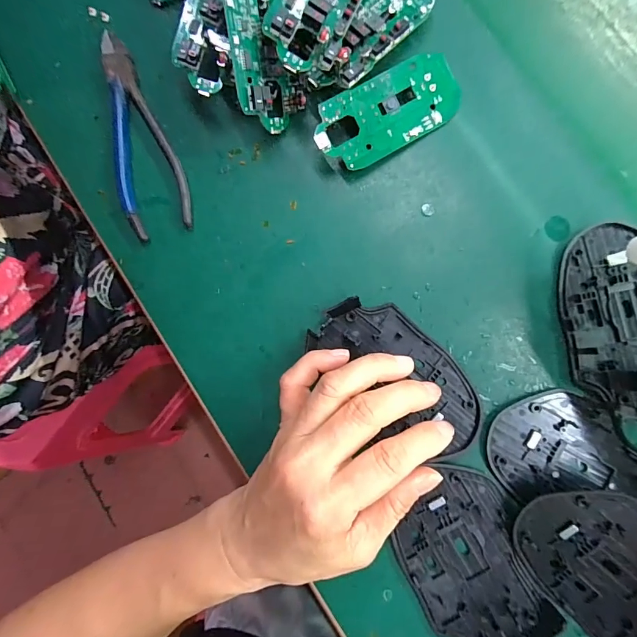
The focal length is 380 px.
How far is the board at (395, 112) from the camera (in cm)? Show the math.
Edge pixels: (318, 148), (455, 78)
True size across the view ~ 9.8 cm
Size in the image = sqrt((455 - 318)**2 + (148 - 78)**2) = 154 px
Depth = focal length * true size / size in the image = 380 * 9.8 / 154 = 24.2 cm
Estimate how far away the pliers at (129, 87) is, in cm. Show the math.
Edge pixels: (105, 30), (190, 230)
True size across the view ~ 15.2 cm
Size in the image = sqrt((190 - 105)**2 + (230 - 30)**2) = 217 px
Depth = focal length * true size / size in the image = 380 * 15.2 / 217 = 26.6 cm
